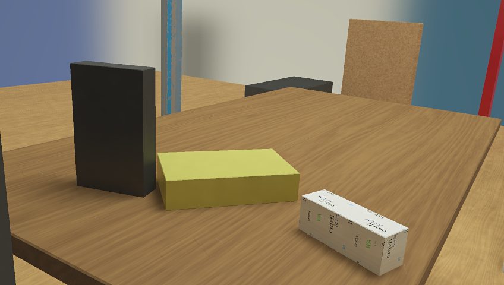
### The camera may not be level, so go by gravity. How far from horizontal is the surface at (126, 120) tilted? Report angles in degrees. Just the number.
90

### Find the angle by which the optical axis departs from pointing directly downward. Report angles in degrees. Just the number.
74

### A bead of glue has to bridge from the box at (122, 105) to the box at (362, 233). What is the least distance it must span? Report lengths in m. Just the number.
0.231

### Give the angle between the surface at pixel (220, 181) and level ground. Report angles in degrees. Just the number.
90

